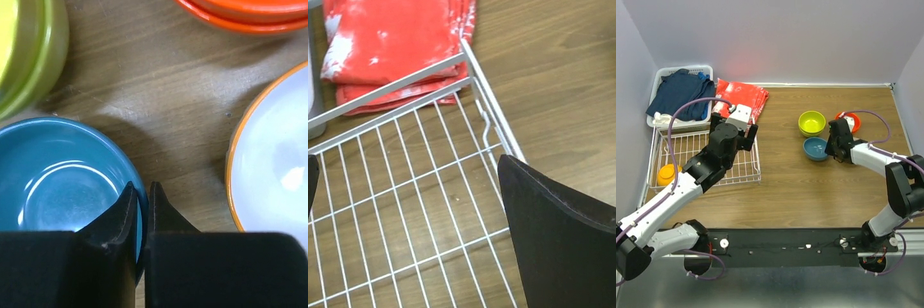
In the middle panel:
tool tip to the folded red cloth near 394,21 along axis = 13in
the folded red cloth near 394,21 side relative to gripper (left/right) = left
